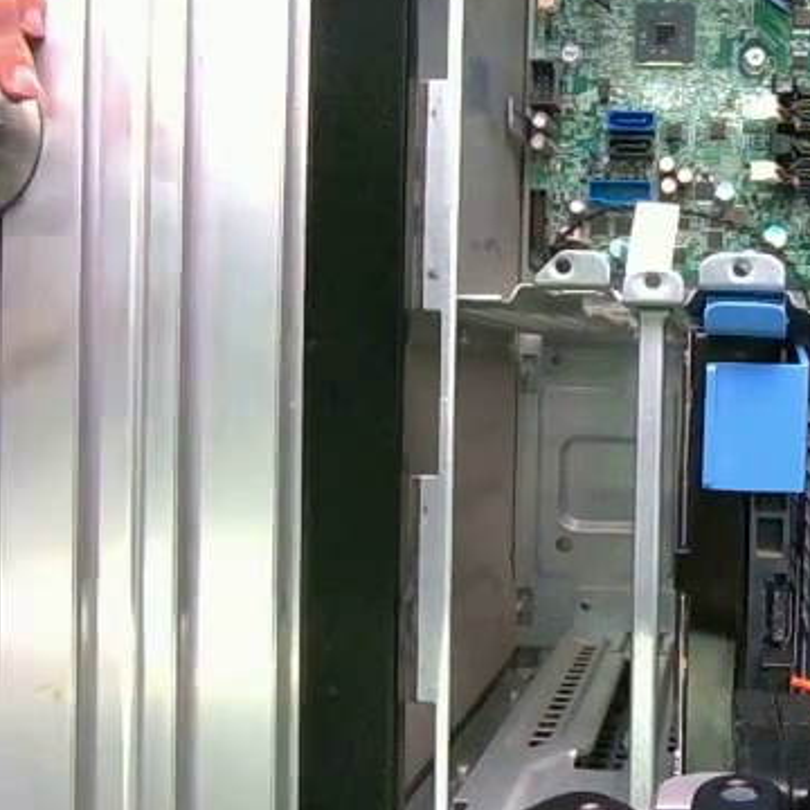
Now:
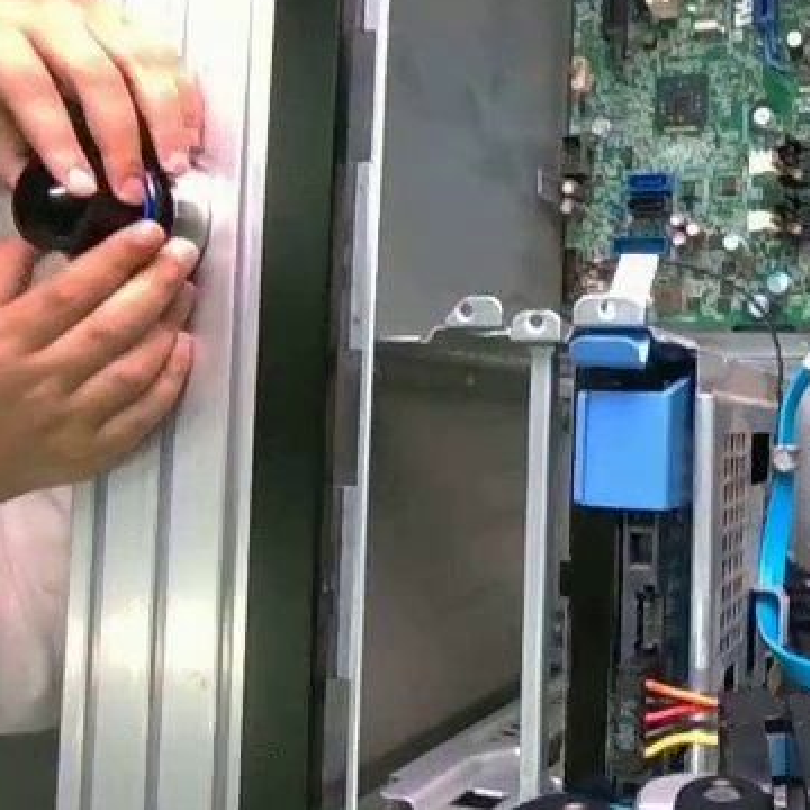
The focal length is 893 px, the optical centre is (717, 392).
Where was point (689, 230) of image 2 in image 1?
[681, 176]
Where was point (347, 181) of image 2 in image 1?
[417, 102]
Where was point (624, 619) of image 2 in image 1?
[750, 611]
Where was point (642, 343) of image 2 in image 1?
[781, 308]
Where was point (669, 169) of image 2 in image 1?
[651, 107]
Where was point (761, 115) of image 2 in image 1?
[754, 56]
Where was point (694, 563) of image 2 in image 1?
out of view
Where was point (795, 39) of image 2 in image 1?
out of view
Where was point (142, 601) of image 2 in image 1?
out of view
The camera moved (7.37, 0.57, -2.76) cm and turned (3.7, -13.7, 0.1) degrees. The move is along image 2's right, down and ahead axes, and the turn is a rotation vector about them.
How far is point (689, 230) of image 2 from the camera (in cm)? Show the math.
Match in image 1: (681, 176)
Lens distortion: small
With the camera's turn undone = (681, 176) rotated by (-3.7, 13.7, -0.1) degrees = (896, 233)
Disparity in x = 896 - 689 = 207 px
Pixels from centre = 896 - 717 = 179 px
Depth = (focal length * move right - pixels from centre * move ahead) / disparity = (893 * 7.37 - 179 * (-2.76)) / 207 = (6581.41 - (-494.04)) / 207 = 7075.45 / 207 = 34.2 cm
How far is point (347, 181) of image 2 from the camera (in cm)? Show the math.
Match in image 1: (417, 102)
Lens distortion: small
With the camera's turn undone = (417, 102) rotated by (-3.7, 13.7, -0.1) degrees = (644, 177)
Disparity in x = 644 - 347 = 297 px
Pixels from centre = 644 - 717 = -73 px
Depth = (focal length * move right - pixels from centre * move ahead) / disparity = (893 * 7.37 - (-73) * (-2.76)) / 297 = (6581.41 - 201.48) / 297 = 6379.93 / 297 = 21.5 cm
